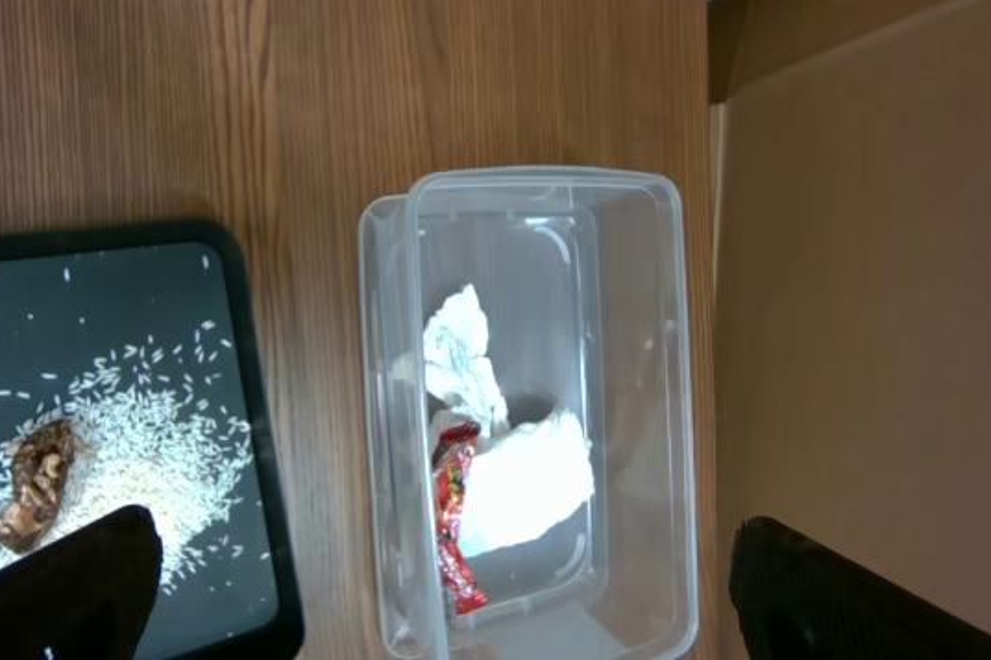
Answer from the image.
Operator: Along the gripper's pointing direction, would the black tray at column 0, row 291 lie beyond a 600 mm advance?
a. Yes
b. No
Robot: b
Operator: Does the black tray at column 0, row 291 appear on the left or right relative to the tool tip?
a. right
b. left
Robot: b
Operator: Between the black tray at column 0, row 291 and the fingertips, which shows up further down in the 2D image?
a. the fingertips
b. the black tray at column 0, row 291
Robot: a
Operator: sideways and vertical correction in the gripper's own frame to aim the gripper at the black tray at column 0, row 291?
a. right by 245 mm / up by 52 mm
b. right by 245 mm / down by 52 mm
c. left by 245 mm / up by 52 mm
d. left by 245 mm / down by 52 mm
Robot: d
